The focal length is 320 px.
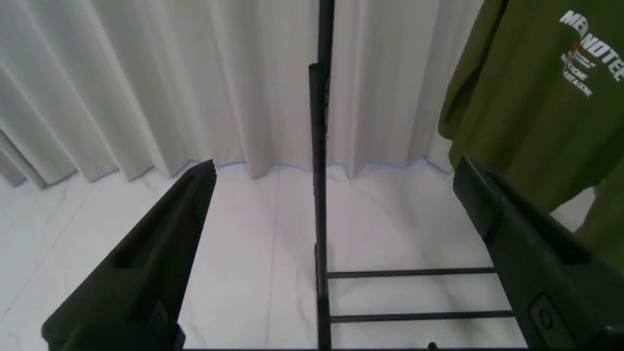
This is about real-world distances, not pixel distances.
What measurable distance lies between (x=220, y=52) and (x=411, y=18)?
614 millimetres

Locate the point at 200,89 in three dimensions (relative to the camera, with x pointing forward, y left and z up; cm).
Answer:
(113.8, 37.2, 31.2)

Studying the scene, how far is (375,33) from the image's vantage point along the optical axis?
99.6 centimetres

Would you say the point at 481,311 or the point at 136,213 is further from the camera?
the point at 136,213

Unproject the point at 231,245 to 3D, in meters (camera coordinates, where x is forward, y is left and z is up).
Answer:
(1.118, 0.256, -0.244)

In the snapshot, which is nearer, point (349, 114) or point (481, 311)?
point (481, 311)

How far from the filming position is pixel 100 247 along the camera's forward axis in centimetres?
111.0

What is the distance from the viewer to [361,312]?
936mm

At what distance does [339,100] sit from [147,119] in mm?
712

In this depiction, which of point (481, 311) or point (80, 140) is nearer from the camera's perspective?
point (481, 311)

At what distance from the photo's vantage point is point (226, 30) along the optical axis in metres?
0.989

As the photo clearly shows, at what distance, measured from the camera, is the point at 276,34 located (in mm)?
1038

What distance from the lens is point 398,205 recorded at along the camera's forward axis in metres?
1.230

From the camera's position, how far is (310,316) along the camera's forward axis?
0.930 m

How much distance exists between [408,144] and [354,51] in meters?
0.467

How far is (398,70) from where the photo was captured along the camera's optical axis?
109.2 cm

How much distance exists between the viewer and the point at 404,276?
1013mm

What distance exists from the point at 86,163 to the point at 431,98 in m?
1.398

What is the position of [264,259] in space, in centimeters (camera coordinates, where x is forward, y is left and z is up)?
(107.4, 13.4, -28.4)

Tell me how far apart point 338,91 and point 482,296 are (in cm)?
82.1

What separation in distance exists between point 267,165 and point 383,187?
19.83 inches
